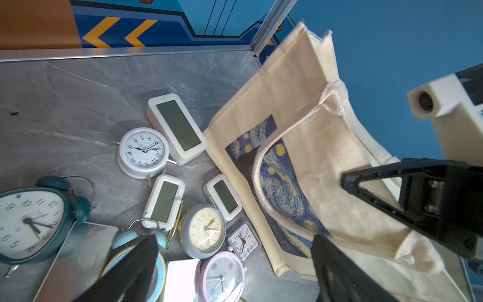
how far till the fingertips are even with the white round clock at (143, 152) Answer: 210mm
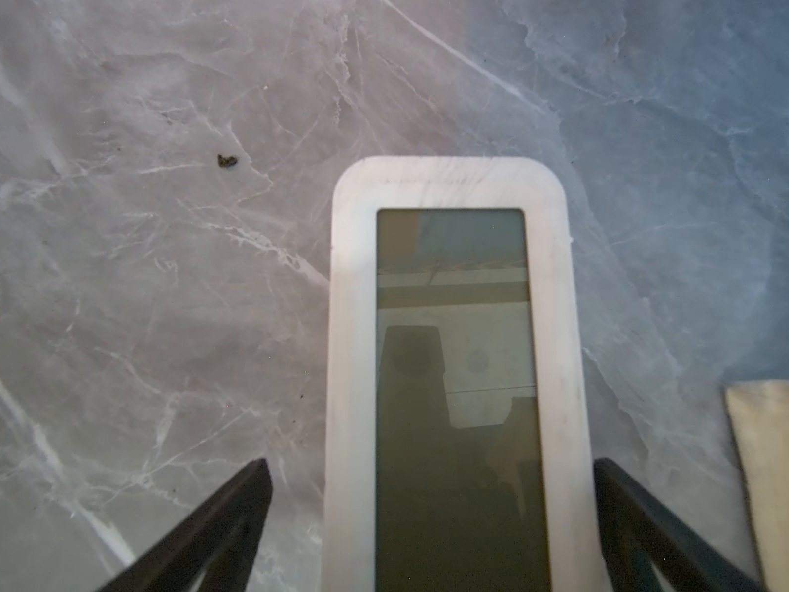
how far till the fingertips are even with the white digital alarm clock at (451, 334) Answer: 23mm
